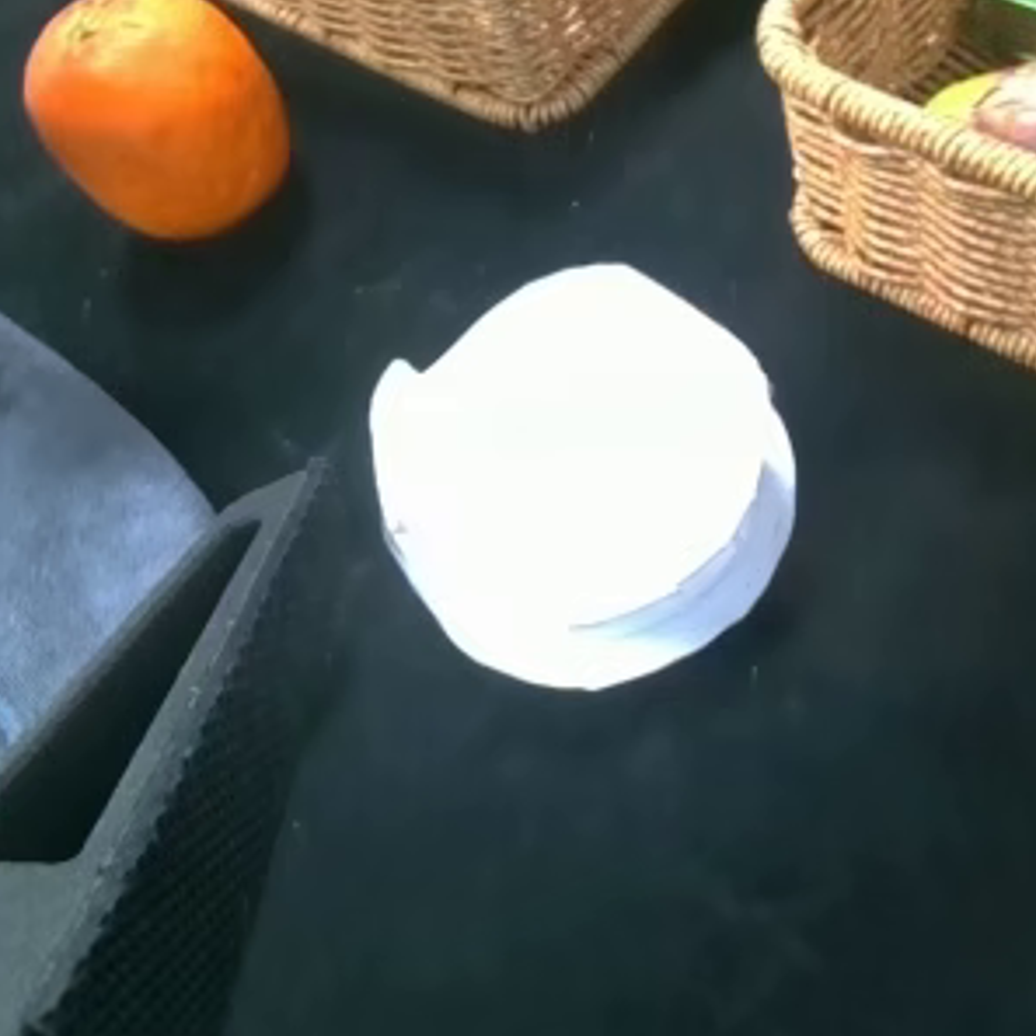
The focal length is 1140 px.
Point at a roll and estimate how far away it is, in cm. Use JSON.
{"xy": [577, 469], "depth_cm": 27.2}
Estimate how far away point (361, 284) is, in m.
0.361
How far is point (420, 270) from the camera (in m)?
0.359
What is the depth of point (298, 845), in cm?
28.2
